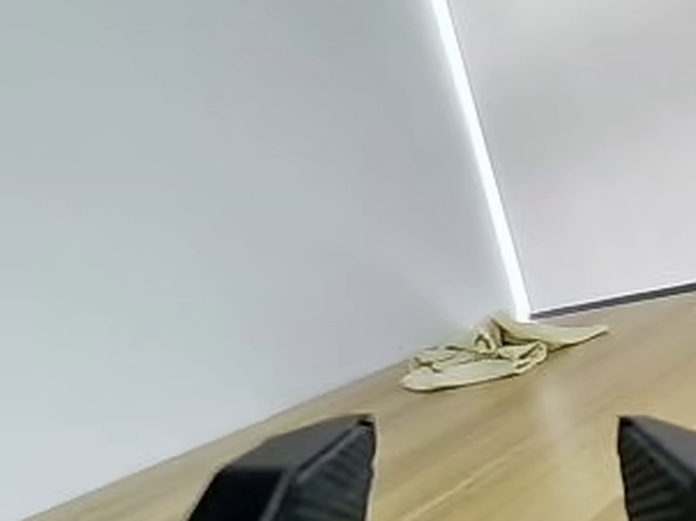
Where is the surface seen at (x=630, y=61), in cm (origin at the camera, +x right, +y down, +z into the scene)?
(35.9, -25.5, 88.0)

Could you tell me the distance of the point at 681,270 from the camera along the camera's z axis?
88.2 cm

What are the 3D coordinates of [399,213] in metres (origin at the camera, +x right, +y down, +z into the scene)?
(0.072, -0.064, 0.978)

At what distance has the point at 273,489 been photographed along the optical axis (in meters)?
0.07

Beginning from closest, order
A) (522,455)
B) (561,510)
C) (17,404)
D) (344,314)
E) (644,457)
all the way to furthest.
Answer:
(644,457) → (561,510) → (522,455) → (17,404) → (344,314)

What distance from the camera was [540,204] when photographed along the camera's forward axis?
101.0 centimetres

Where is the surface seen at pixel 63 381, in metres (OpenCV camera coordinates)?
(-0.270, 0.121, 0.733)

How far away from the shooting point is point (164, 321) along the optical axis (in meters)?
0.79

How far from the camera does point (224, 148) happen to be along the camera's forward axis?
33.67 inches

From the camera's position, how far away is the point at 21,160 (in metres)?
0.74

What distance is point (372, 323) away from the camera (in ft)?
3.06

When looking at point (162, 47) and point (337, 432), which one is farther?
point (162, 47)

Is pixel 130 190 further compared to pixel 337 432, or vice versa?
pixel 130 190

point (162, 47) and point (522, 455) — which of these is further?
point (162, 47)

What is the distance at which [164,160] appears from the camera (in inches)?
32.15

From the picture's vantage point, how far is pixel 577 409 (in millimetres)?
512

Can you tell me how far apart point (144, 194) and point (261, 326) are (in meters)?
0.19

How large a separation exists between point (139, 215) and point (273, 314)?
0.18 meters

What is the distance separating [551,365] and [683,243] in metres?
0.33

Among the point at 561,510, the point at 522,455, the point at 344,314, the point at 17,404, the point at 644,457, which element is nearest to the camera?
the point at 644,457

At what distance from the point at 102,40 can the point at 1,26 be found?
8.6 centimetres

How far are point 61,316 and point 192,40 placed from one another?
1.094 ft

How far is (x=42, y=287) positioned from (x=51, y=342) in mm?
53
